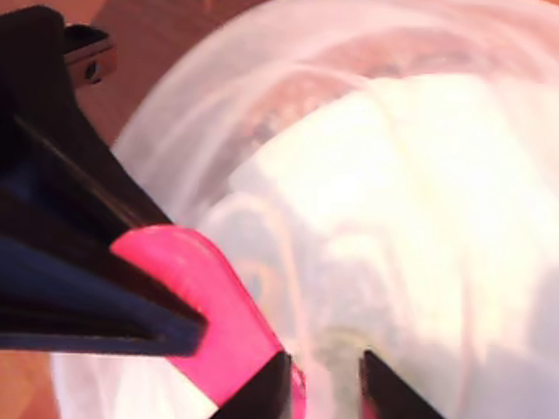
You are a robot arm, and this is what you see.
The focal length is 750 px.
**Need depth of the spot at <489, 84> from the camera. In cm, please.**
Maybe 22.0 cm.

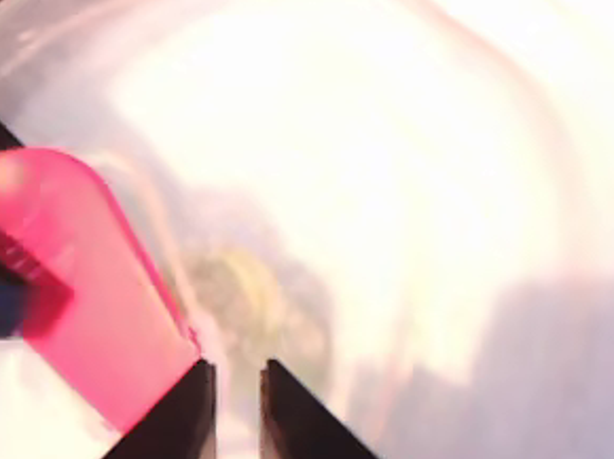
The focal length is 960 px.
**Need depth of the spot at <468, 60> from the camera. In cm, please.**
Maybe 20.4 cm.

